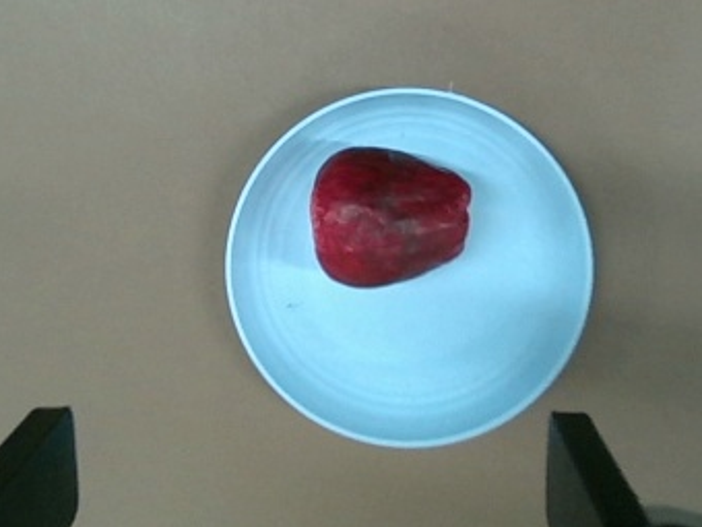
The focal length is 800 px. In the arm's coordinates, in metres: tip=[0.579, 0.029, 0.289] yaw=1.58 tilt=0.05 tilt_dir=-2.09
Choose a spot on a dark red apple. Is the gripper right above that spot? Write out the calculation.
Dark red apple: pixel (389, 213)
Spot straight below the gripper: (362, 261)
Error right in the image ~ 0.013 m
Error up in the image ~ 0.023 m
Image right, in the arm's axes = (cos(yaw), sin(yaw)) = (cos(1.58), sin(1.58)) = (-0.009, 1.000)
Image up, in the arm's axes = (-sin(yaw), cos(yaw)) = (-1.000, -0.009)
Move = error right * image right + error up * image up = 0.013 * (-0.009, 1.000) + 0.023 * (-1.000, -0.009) = (-0.023, 0.013) m
Target = tip + move = (0.579, 0.029) + (-0.023, 0.013) = (0.556, 0.042) m
Distance to move = sqrt((-0.023)**2 + 0.013**2) = 0.026 m
Lined up (within 0.02 m)? 0.026 >= 0.02, so no
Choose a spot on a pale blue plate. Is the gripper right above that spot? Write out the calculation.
Pale blue plate: pixel (426, 362)
Spot straight below the gripper: (362, 261)
Error right in the image ~ 0.031 m
Error up in the image ~ -0.074 m
Image right, in the arm's axes = (cos(yaw), sin(yaw)) = (cos(1.58), sin(1.58)) = (-0.009, 1.000)
Image up, in the arm's axes = (-sin(yaw), cos(yaw)) = (-1.000, -0.009)
Move = error right * image right + error up * image up = 0.031 * (-0.009, 1.000) + (-0.074) * (-1.000, -0.009) = (0.074, 0.032) m
Target = tip + move = (0.579, 0.029) + (0.074, 0.032) = (0.653, 0.061) m
Distance to move = sqrt(0.074**2 + 0.032**2) = 0.081 m
Lined up (within 0.02 m)? 0.081 >= 0.02, so no
